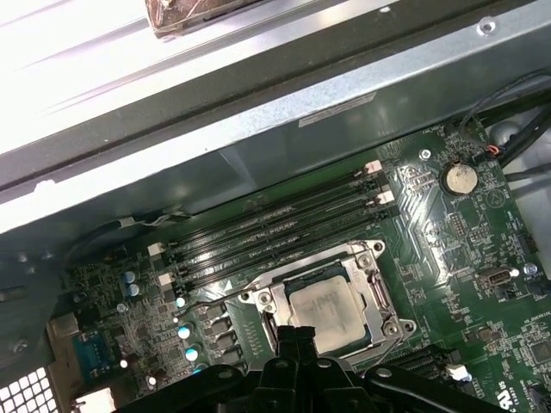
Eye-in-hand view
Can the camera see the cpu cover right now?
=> Yes
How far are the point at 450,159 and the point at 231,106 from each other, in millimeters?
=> ~194 millimetres
